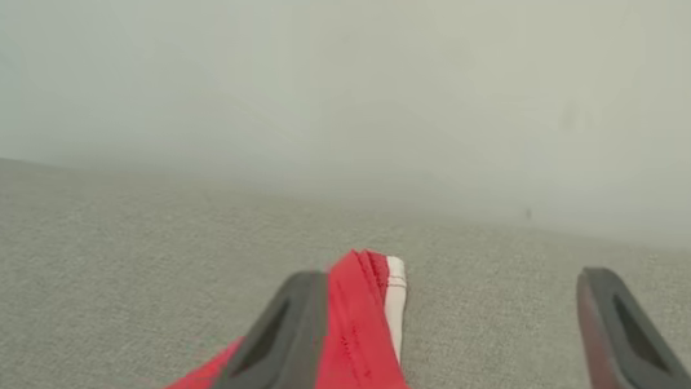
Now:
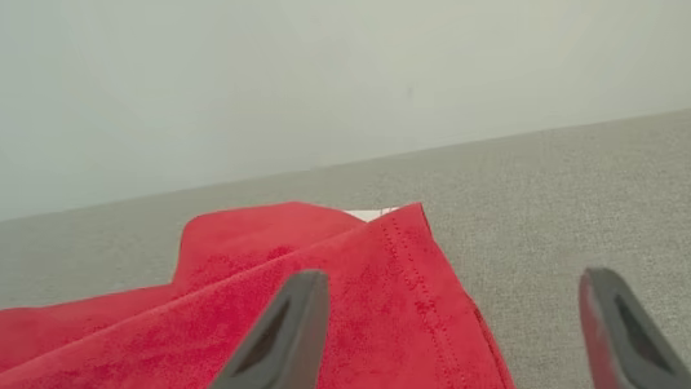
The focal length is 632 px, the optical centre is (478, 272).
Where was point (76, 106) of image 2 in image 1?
[165, 33]
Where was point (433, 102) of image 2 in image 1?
[598, 140]
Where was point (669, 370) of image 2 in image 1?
on the gripper
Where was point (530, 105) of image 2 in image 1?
out of view
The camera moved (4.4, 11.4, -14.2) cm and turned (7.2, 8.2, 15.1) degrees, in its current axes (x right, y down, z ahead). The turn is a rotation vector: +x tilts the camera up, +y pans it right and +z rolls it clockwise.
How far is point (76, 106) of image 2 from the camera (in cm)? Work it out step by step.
In image 1: (165, 33)
Lens distortion: small
With the camera's turn undone = (165, 33) rotated by (-7.2, -8.2, -15.1) degrees = (10, 208)
Parallax in y = 208 − 106 = 102 px
Pixels from centre = 208 − 272 = -64 px
Depth = (focal length × move down − pixels from centre × move ahead) / parallax = (632 × 11.4 − (-64) × (-14.2)) / 102 = (7204.8 − 908.8) / 102 = 6296 / 102 = 61.7 cm
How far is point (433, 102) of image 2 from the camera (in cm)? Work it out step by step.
In image 1: (598, 140)
Lens distortion: small
With the camera's turn undone = (598, 140) rotated by (-7.2, -8.2, -15.1) degrees = (479, 208)
Parallax in y = 208 − 102 = 106 px
Pixels from centre = 208 − 272 = -64 px
Depth = (focal length × move down − pixels from centre × move ahead) / parallax = (632 × 11.4 − (-64) × (-14.2)) / 106 = (7204.8 − 908.8) / 106 = 6296 / 106 = 59.4 cm
